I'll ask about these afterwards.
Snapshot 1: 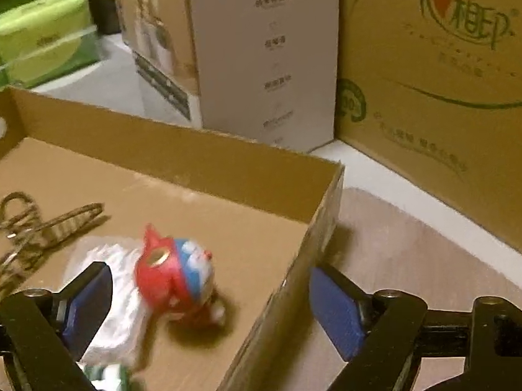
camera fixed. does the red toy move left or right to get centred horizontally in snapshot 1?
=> right
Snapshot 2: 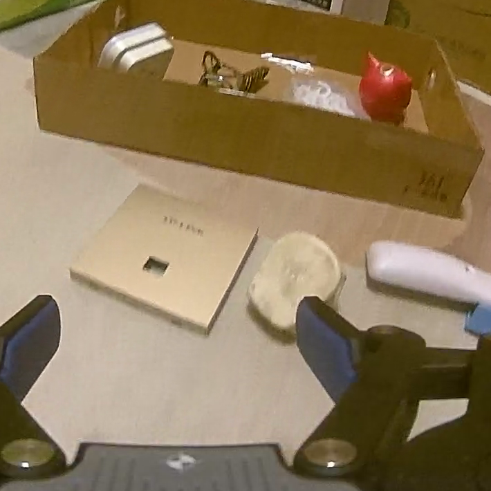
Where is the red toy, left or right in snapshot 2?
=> right
